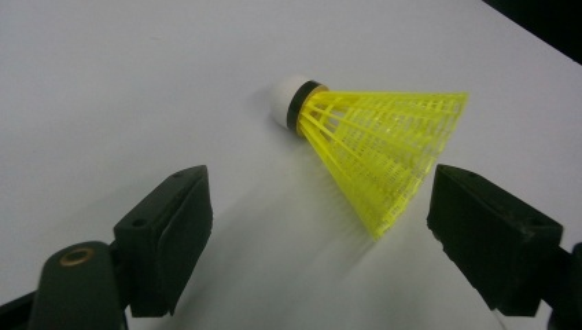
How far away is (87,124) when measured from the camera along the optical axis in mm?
135

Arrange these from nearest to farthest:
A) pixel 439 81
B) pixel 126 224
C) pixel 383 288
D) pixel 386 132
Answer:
pixel 126 224
pixel 386 132
pixel 383 288
pixel 439 81

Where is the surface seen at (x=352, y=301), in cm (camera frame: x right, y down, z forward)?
(2.4, 5.5, 11.9)

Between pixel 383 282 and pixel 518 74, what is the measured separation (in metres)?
0.20

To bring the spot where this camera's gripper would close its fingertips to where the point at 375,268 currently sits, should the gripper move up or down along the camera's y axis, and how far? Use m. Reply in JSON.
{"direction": "down", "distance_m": 0.037}

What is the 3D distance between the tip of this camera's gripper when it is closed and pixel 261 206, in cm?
3.1

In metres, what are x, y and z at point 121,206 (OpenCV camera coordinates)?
(-0.069, 0.017, 0.120)

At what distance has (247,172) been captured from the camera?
0.14 meters

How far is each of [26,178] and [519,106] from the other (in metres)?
0.28

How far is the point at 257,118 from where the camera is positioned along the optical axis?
156mm

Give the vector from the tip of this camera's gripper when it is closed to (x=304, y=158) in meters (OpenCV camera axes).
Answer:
(-0.003, -0.011, 0.036)

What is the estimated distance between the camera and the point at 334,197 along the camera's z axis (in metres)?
0.14

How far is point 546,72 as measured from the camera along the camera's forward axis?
9.12 inches

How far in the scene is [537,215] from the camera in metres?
0.07

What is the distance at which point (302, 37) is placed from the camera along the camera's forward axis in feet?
0.64

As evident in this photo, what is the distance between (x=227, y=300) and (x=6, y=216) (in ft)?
0.29

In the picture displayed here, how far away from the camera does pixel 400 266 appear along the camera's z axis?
131 mm

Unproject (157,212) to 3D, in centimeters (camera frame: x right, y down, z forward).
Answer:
(-3.1, 1.1, 6.8)

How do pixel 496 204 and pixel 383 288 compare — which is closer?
pixel 496 204

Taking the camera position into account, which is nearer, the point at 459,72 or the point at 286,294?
the point at 286,294

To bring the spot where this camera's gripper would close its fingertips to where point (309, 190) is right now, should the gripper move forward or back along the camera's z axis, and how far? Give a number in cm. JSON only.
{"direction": "forward", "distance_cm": 2.8}

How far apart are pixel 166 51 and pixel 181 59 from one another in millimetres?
10

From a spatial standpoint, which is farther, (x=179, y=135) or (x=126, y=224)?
(x=179, y=135)

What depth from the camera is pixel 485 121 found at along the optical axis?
19.0 cm

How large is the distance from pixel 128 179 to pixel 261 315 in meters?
0.08

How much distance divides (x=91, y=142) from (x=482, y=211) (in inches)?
5.87

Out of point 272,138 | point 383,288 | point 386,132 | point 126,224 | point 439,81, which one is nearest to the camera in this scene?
point 126,224
